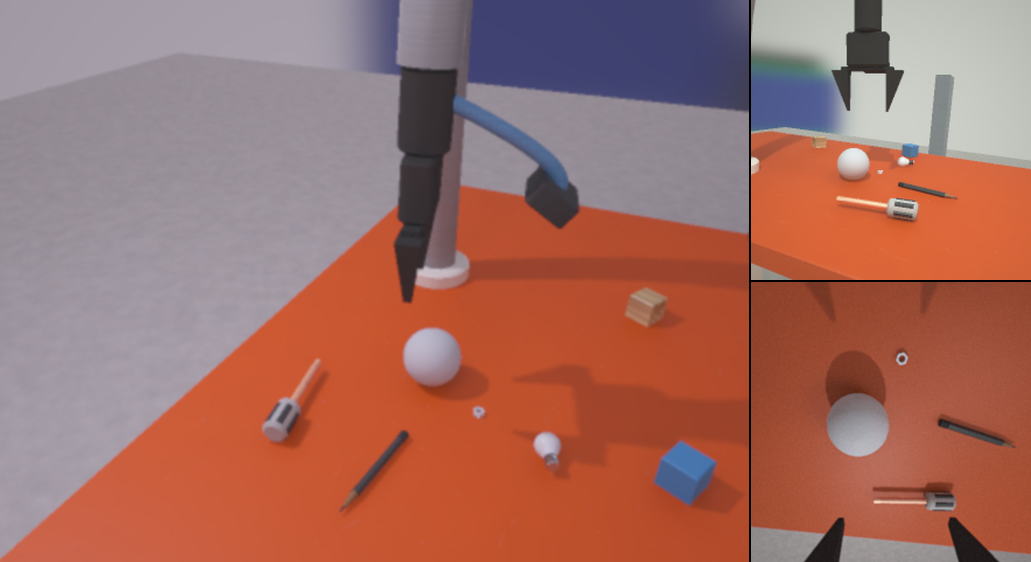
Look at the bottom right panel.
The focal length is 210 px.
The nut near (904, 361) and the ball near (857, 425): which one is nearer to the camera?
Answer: The ball.
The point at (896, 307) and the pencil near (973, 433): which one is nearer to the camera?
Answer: The point at (896, 307).
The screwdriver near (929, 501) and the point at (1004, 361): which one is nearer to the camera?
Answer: The point at (1004, 361).
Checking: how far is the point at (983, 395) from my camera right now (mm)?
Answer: Approximately 242 millimetres.
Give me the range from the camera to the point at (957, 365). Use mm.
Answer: Approximately 226 millimetres.
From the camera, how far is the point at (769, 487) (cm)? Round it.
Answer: Approximately 26 centimetres.
